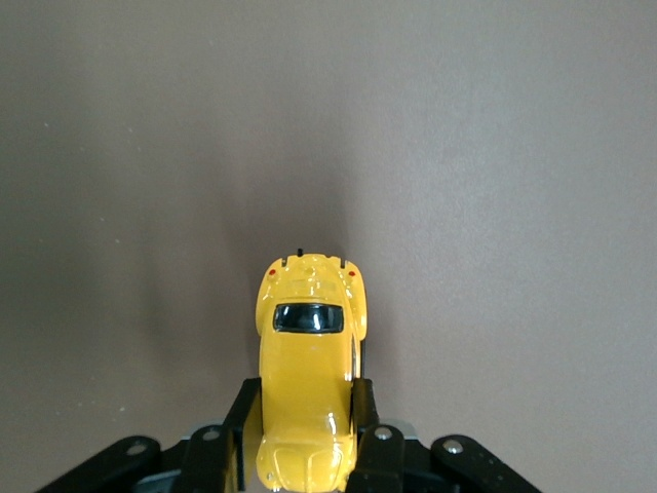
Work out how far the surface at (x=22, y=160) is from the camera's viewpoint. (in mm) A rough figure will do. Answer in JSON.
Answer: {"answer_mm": 197}
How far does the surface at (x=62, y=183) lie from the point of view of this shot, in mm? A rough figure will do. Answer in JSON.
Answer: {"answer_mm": 197}
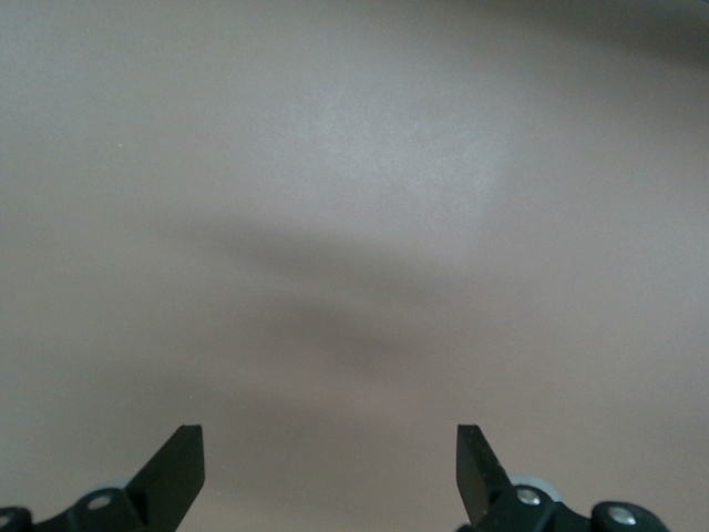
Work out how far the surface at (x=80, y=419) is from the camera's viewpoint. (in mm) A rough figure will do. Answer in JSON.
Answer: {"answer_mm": 496}
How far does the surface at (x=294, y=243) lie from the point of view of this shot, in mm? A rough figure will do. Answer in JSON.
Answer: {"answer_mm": 456}
